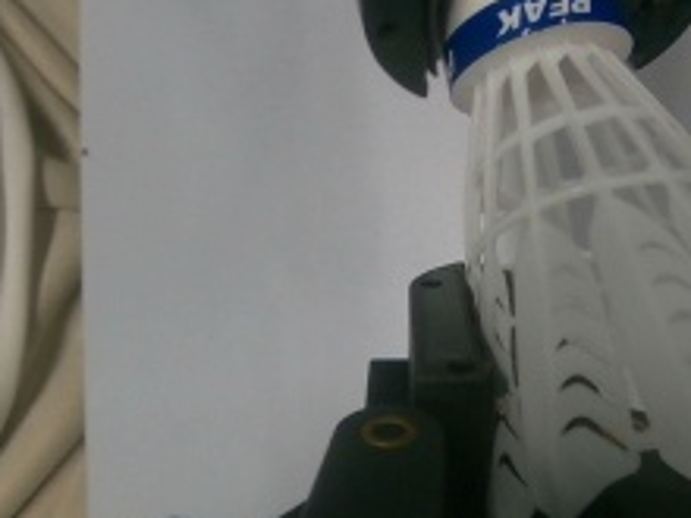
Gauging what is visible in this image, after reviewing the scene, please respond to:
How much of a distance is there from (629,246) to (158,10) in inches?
7.79

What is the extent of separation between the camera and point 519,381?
0.07m

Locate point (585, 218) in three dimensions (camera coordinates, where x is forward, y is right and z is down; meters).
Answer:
(0.069, 0.025, -0.004)

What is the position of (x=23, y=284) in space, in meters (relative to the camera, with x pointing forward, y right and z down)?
(0.259, -0.117, 0.010)

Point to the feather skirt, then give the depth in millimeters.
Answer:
(614,321), 67 millimeters

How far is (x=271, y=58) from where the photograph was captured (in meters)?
0.22

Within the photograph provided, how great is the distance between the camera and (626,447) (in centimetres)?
6.6

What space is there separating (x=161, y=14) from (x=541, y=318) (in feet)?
0.64

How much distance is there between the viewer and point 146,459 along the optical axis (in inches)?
7.88

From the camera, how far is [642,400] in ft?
0.21

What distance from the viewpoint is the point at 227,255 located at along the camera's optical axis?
20.9cm

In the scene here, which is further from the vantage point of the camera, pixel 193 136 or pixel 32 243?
pixel 32 243

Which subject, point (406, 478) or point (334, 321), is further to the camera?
point (334, 321)

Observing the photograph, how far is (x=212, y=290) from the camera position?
207 mm

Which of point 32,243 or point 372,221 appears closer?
point 372,221

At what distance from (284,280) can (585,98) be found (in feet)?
0.46

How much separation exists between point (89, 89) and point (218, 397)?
0.11m

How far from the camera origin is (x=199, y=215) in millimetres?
212
